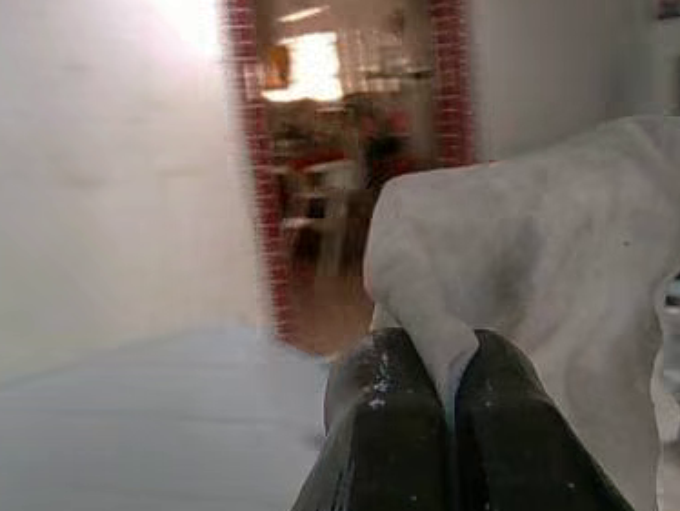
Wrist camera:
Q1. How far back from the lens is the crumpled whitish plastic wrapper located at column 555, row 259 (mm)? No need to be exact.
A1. 118 mm or so.

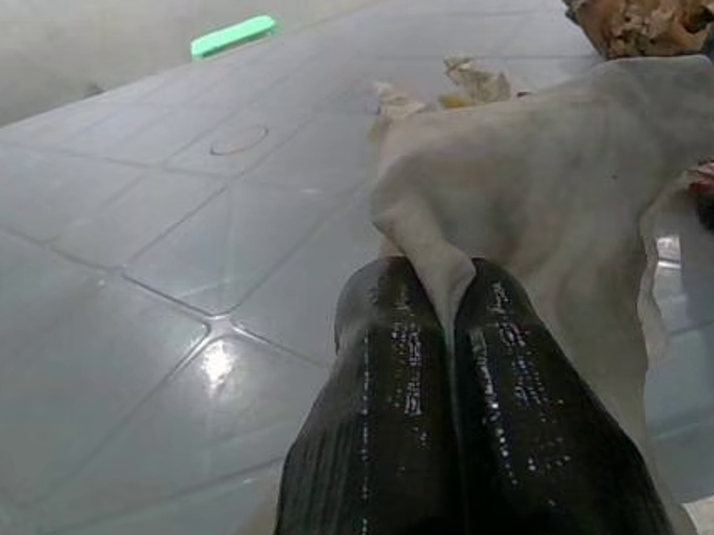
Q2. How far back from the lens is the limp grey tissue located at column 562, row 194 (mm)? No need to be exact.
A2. 118 mm or so.

